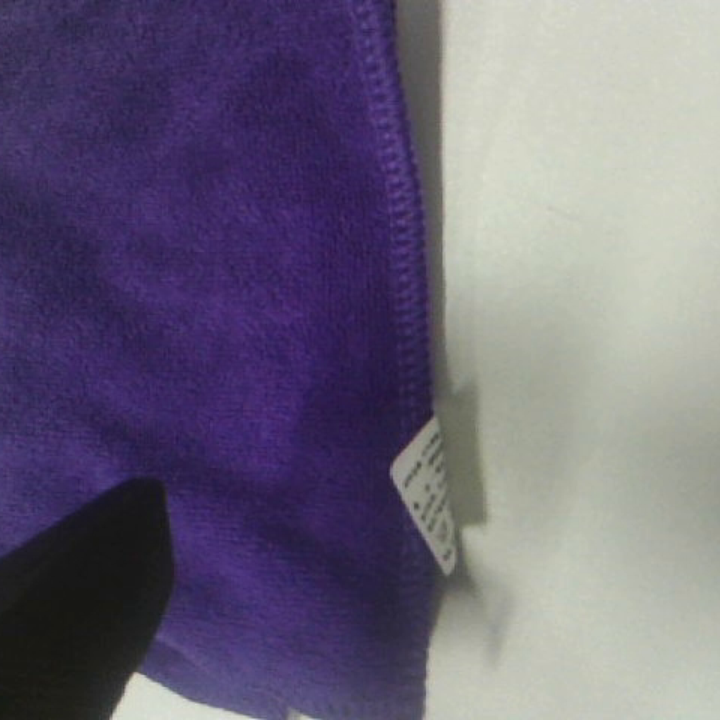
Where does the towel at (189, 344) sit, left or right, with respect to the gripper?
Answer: Left
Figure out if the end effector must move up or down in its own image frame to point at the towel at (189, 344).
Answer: Up
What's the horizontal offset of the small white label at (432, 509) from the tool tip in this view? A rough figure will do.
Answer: 5mm to the left
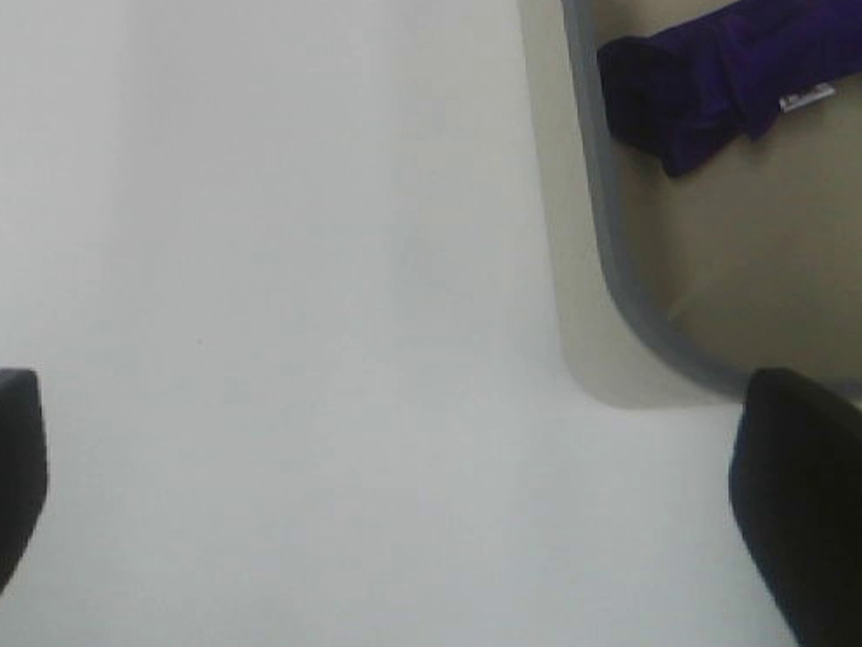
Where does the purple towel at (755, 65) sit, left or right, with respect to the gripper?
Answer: Right
